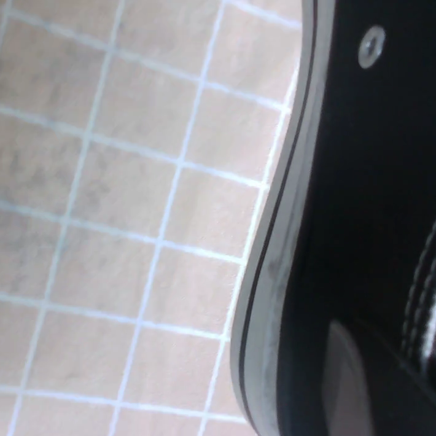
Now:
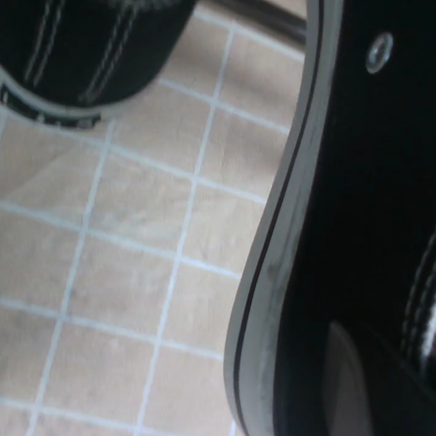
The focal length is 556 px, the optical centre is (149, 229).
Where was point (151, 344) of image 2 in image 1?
[191, 89]
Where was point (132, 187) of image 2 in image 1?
out of view
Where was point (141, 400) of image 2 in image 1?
[181, 141]
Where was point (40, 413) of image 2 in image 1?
[88, 146]
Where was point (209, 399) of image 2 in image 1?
[244, 146]
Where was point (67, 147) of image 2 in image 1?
out of view
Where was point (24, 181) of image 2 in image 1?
out of view
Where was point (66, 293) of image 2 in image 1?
[109, 33]
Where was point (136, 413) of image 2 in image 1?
[176, 153]
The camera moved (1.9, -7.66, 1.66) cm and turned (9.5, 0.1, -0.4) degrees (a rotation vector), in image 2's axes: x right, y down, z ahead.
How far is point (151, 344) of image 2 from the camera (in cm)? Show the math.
In image 1: (191, 89)
Lens distortion: small
Corrected for the turn = (191, 89) rotated by (-9.5, -0.1, 0.4) degrees = (190, 184)
Parallax in y = 184 − 344 = -160 px
Pixels from centre = 184 − 229 = -45 px
Depth = (focal length × move down − pixels from centre × move ahead) / parallax = (556 × (-7.66) − (-45) × 1.66) / (-160) = (-4258.96 − (-74.7)) / (-160) = -4184.26 / (-160) = 26.2 cm
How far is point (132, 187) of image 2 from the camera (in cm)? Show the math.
In image 1: out of view, so can't triangulate
Depth ≈ 26.7 cm
